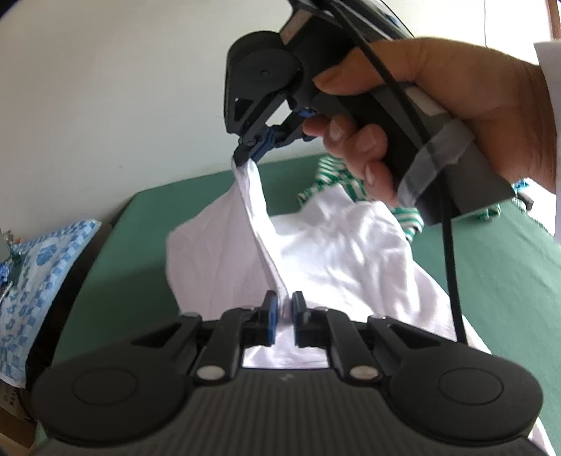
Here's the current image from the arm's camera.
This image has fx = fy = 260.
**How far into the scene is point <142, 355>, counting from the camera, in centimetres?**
6.2

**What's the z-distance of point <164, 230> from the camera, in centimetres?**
41.4

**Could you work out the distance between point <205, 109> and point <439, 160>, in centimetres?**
55.2

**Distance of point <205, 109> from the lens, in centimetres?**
51.7

